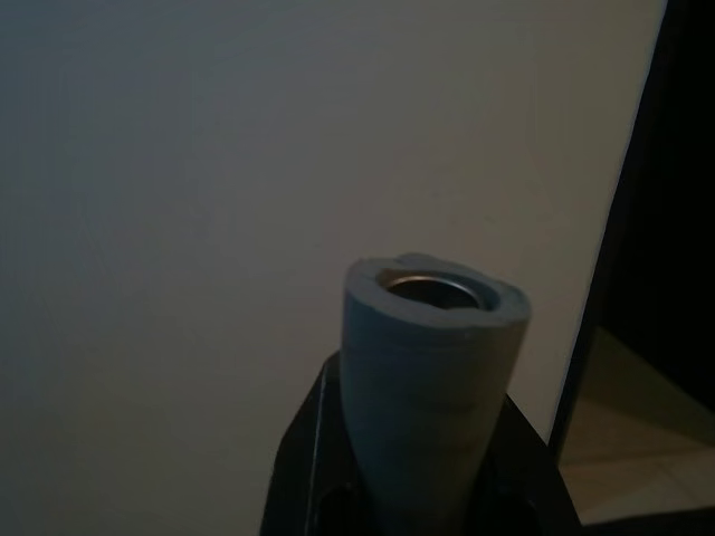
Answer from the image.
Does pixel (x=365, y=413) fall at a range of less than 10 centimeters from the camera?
Yes.

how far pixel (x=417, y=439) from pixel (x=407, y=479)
approx 0.7 centimeters

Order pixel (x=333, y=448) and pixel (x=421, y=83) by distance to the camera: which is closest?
The nearer one is pixel (x=333, y=448).

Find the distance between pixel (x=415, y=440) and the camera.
Roughly 6.2 centimeters.

